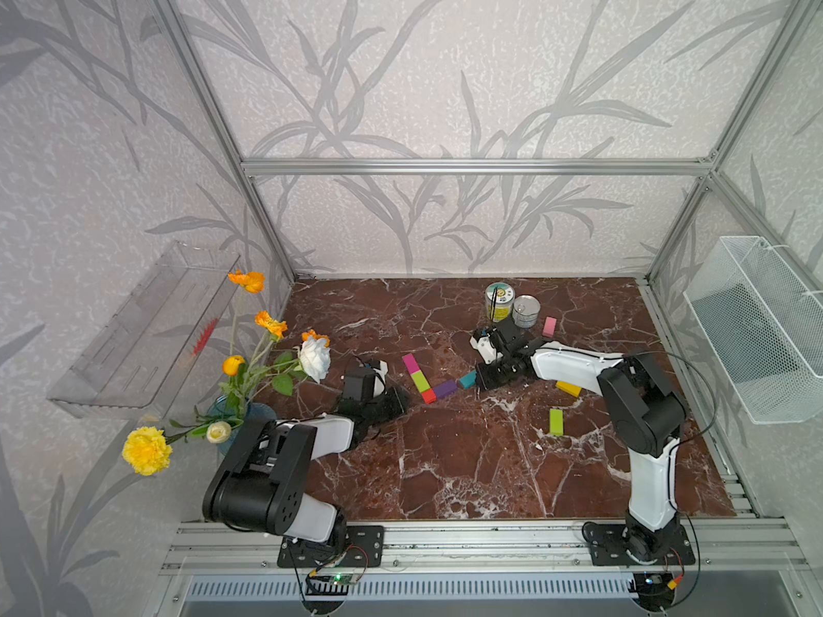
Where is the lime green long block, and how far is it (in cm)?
(423, 384), 97.3 cm
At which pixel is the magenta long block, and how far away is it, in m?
(411, 364), 1.006 m
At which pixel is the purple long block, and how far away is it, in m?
(450, 387), 0.975 m
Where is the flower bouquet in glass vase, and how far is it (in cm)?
(147, 450), 59.3 cm
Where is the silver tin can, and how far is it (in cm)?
(525, 309), 107.5 cm
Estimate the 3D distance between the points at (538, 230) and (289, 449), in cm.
91.5
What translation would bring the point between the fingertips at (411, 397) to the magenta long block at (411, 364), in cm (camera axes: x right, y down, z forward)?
-0.7, -7.4, 6.3
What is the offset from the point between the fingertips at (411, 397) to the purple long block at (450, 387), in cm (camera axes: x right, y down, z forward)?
9.6, -1.9, 3.2
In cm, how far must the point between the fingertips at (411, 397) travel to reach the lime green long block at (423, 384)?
4.8
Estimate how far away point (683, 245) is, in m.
1.12
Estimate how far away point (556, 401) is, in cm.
95.7
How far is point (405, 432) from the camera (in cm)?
90.7
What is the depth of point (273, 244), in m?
1.12
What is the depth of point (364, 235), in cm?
115.4
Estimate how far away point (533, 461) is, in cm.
86.2
